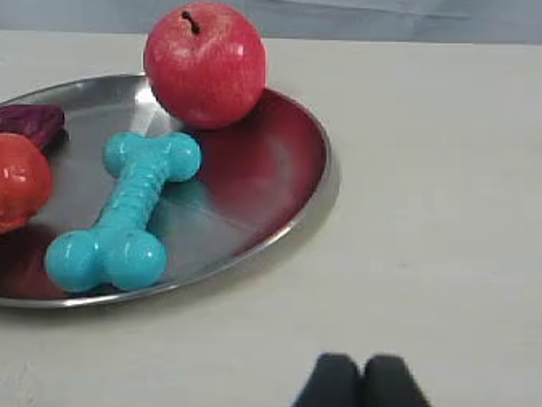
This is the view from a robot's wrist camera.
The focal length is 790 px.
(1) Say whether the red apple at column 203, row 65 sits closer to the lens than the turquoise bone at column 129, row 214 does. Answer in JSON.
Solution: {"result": false}
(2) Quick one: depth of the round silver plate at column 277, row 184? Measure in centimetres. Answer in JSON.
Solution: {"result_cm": 49.7}
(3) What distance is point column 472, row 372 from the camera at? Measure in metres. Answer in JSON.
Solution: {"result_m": 0.359}
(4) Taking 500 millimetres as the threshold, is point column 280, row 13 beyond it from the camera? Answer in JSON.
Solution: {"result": true}
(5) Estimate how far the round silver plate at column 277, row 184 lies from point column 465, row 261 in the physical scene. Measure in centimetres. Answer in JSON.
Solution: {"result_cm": 13.1}
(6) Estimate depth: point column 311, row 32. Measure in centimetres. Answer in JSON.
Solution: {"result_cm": 111.7}
